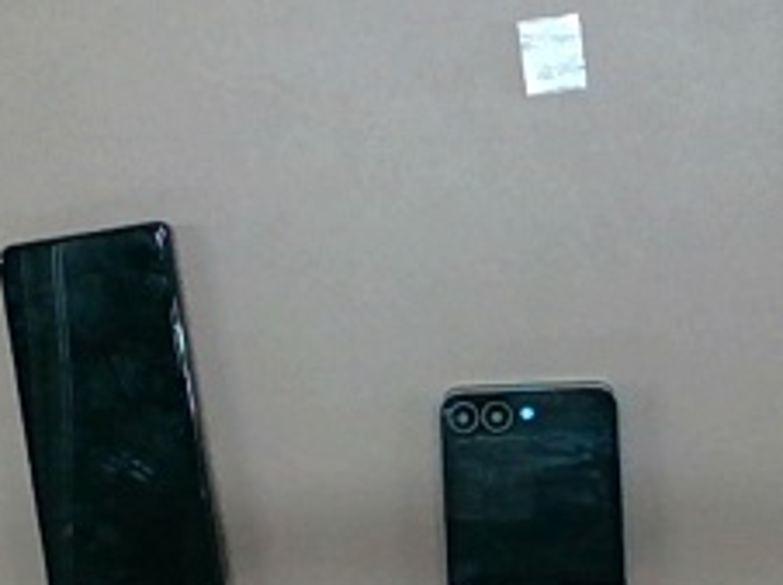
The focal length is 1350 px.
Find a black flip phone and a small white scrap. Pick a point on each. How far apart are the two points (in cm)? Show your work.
Black flip phone: at (95, 299), depth ≈ 54.1 cm
Small white scrap: at (549, 39), depth ≈ 53.1 cm
Gap in the image plane ≈ 20.8 cm
Depth gap = 54.1 − 53.1 = 1.0 cm
Total distance = √(gap in the image plane² + depth gap²) = √(20.8² + 1.0²) = 20.8 cm
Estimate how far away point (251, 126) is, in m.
0.54
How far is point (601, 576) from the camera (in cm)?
53.1
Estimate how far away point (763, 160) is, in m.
0.53
